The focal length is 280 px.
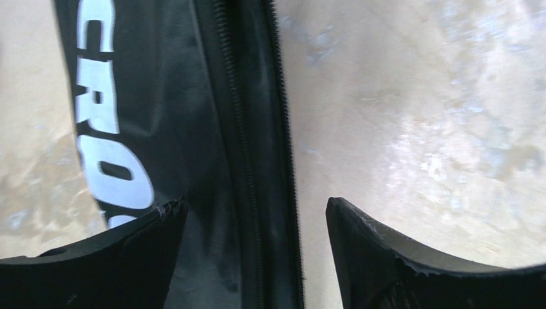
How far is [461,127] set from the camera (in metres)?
0.218

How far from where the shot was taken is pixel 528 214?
0.705ft

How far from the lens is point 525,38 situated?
0.703 ft

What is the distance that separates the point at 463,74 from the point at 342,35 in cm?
10.0

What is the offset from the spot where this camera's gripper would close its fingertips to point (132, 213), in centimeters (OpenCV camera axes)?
(-7.5, 0.7, 0.8)

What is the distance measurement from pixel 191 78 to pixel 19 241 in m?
0.249

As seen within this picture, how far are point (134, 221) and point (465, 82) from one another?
248 millimetres

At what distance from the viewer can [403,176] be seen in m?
0.221

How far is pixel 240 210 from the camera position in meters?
0.139

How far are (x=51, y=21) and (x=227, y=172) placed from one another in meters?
0.239

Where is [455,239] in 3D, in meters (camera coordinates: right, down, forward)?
(0.142, 0.065, 0.219)

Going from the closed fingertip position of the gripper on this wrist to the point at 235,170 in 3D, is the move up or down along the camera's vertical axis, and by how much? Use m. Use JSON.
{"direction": "up", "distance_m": 0.018}

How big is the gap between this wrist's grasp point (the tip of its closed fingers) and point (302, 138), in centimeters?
9.3

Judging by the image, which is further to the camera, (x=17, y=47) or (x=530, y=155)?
(x=17, y=47)

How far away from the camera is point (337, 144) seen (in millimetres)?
225

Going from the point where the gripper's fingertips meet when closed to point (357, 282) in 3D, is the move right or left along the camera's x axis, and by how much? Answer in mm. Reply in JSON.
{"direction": "right", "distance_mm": 40}

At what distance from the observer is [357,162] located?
22.4 cm

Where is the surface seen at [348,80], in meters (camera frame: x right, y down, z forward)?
(0.058, -0.062, 0.224)

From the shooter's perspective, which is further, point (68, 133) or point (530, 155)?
point (68, 133)

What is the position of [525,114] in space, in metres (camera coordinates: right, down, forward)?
(0.194, -0.034, 0.215)

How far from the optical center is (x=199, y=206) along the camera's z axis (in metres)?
0.142

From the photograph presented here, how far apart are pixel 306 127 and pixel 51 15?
0.795ft

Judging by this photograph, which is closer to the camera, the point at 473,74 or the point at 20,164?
the point at 473,74

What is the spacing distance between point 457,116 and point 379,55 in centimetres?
7.9

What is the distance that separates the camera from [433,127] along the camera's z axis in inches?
8.64
